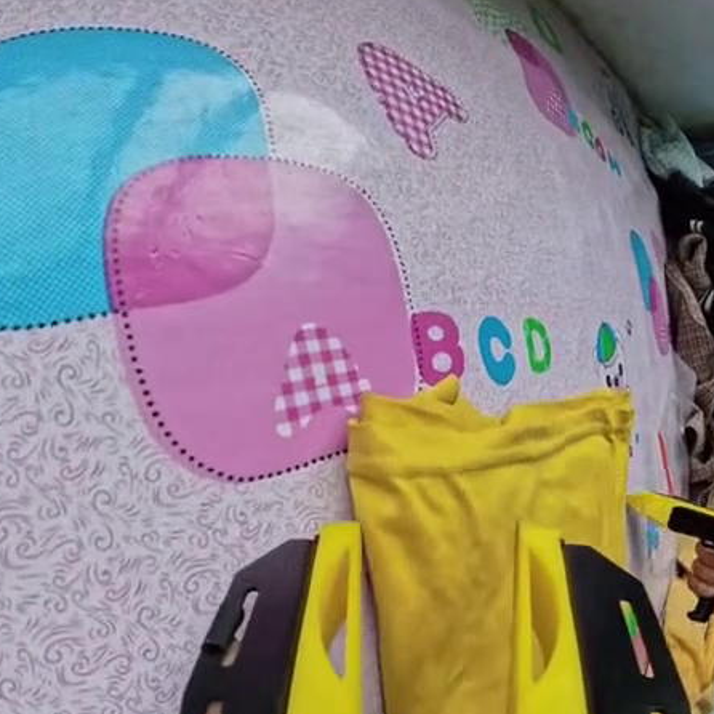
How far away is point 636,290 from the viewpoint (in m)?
0.67

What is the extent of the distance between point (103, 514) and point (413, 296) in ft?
0.68

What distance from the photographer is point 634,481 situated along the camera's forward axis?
537 mm

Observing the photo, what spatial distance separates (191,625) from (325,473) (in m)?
0.09

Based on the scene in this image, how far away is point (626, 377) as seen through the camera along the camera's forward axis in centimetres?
55.8

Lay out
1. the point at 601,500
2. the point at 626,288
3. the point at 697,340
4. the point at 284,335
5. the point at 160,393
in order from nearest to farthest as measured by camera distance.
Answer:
1. the point at 160,393
2. the point at 284,335
3. the point at 601,500
4. the point at 626,288
5. the point at 697,340

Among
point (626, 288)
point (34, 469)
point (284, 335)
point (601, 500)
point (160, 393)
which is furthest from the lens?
point (626, 288)

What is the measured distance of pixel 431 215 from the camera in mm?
314

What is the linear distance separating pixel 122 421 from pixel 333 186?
0.554 feet

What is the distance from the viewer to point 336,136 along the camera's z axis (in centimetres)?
26.9

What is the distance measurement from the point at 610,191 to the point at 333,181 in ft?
1.95

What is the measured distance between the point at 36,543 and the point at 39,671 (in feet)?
0.15

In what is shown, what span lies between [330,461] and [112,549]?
0.11m

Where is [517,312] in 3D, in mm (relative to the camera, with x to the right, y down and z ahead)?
(132, -42, 373)

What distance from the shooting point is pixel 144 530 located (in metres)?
0.15

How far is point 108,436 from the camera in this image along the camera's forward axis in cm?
15.5

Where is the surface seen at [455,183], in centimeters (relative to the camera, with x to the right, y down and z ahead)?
(7.0, -13.7, 34.5)

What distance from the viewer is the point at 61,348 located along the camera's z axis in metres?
0.15

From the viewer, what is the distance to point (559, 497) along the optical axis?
0.33m

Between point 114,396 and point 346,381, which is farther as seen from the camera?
point 346,381

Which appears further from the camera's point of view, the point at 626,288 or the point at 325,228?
the point at 626,288

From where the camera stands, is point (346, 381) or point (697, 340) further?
point (697, 340)

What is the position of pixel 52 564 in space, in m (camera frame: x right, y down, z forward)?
(-0.111, 0.061, 0.128)
